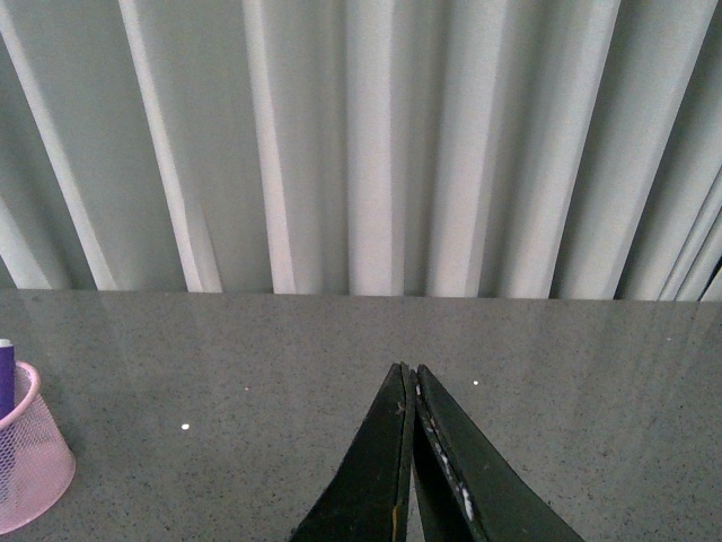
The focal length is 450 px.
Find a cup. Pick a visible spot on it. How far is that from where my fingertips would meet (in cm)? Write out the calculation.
Where the fingertips would meet: at (396, 377), depth ≈ 10.0 cm
Cup: at (28, 480), depth ≈ 32.5 cm
Ahead = object depth - fingertip depth = 32.5 - 10.0 = 22.5 cm
Right of the fingertips ≈ -25.1 cm
Down from the fingertips ≈ 12.7 cm
Total distance = sqrt(ahead^2 + right^2 + down^2) = sqrt(22.5^2 + (-25.1)^2 + 12.7^2) = 36.0 cm
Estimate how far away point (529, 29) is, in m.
0.467
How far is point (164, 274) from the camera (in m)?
0.669
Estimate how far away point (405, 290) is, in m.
0.641
